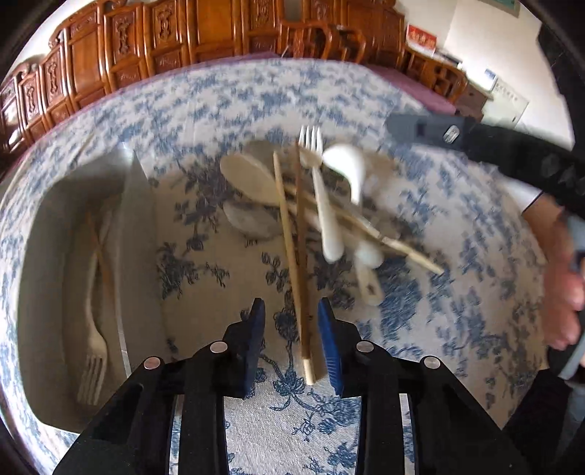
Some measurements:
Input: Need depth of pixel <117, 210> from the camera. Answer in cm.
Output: Approximately 16.2 cm
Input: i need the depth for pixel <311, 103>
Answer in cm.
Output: Approximately 28.9 cm
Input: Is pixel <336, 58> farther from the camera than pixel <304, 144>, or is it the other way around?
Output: Pixel <336, 58>
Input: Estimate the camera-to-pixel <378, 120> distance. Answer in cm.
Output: Approximately 28.8 cm
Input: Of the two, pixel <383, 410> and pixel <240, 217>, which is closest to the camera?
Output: Pixel <383, 410>
